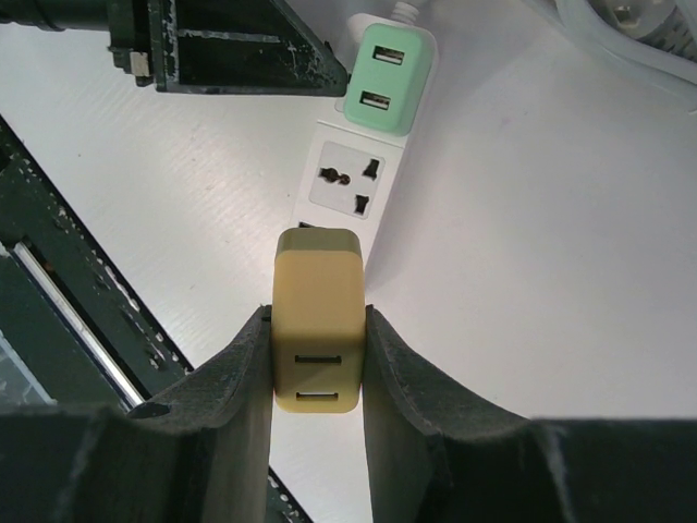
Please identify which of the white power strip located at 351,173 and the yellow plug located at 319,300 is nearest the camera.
The yellow plug
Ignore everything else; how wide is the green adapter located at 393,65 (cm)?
Approx. 3.0 centimetres
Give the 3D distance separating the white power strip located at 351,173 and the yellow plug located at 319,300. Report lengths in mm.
Approx. 132 millimetres
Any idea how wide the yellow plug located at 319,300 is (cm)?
Approx. 2.5 centimetres
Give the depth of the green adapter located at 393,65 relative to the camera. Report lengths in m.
Approx. 0.186 metres
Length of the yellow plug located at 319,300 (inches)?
Approx. 2.1 inches
